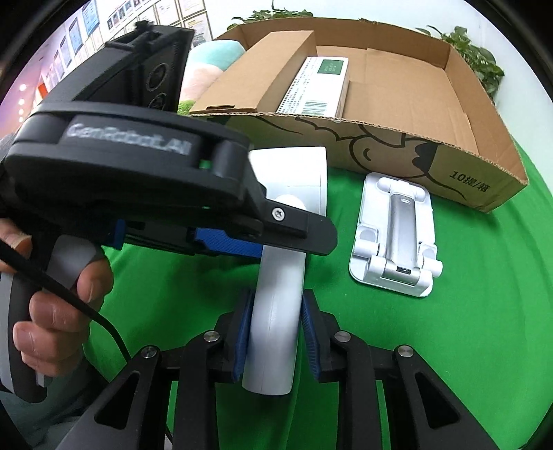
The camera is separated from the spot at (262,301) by 4.5 in.
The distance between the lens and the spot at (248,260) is 6.8 in.
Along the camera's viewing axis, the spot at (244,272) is 6.6 in out.
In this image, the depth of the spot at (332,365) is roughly 2.7 in.
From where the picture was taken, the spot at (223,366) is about 2.8 in away.
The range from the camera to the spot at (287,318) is 4.3 in.
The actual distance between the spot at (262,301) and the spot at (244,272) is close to 2.2 in.
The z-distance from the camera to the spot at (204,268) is 6.9 in.
